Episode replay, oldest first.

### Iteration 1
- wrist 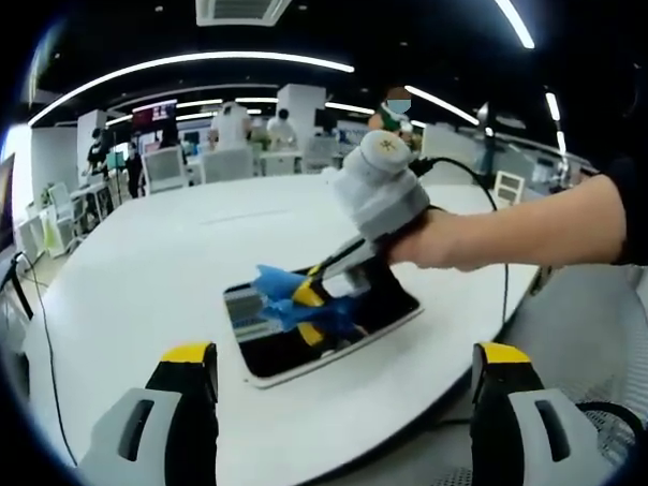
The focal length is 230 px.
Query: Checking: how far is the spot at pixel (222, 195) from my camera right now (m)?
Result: Around 0.808m

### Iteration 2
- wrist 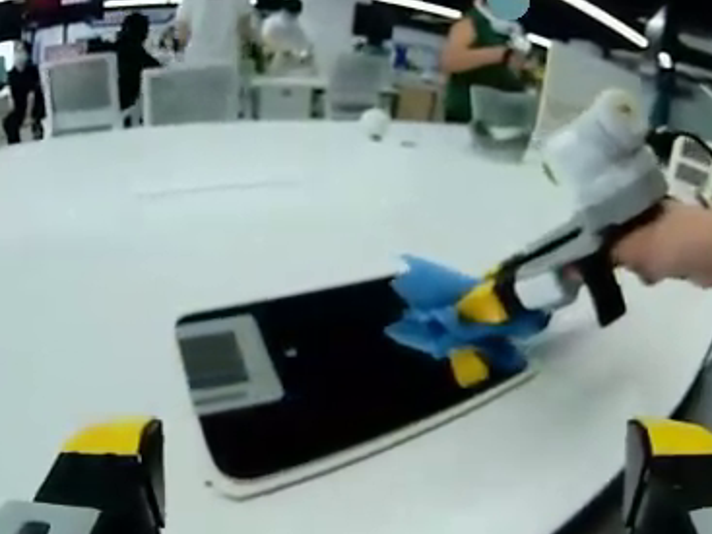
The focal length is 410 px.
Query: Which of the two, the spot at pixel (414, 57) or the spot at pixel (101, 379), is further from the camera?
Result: The spot at pixel (414, 57)
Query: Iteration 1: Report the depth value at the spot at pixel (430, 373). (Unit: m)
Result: Around 0.187m
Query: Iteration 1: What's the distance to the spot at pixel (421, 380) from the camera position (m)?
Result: Around 0.182m
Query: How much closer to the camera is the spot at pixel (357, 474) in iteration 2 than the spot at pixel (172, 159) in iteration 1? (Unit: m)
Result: 1.504m
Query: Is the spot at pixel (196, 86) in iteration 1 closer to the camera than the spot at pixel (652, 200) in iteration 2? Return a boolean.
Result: False
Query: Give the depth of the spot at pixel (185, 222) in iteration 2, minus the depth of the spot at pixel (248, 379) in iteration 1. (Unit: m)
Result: 0.292m
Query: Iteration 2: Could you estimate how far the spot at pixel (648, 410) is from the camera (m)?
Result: Around 0.244m
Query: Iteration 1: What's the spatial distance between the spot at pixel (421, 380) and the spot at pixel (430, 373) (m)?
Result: Around 0.014m
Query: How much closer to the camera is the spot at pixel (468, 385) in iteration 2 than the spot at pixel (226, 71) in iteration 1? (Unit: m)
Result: 3.574m
